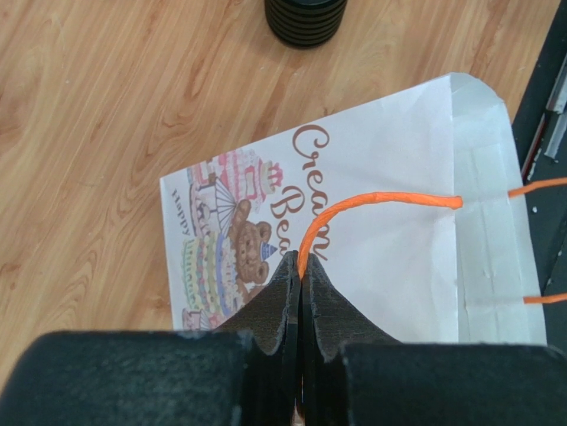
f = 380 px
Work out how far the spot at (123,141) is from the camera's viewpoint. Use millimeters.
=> ~454 mm.
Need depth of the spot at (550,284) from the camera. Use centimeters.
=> ~41.2 cm.
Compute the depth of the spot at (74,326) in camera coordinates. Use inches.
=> ~17.2 in.
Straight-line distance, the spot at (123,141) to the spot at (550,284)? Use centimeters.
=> ~51.3 cm.
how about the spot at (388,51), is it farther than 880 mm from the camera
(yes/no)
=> No.
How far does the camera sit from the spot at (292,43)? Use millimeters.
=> ~445 mm.
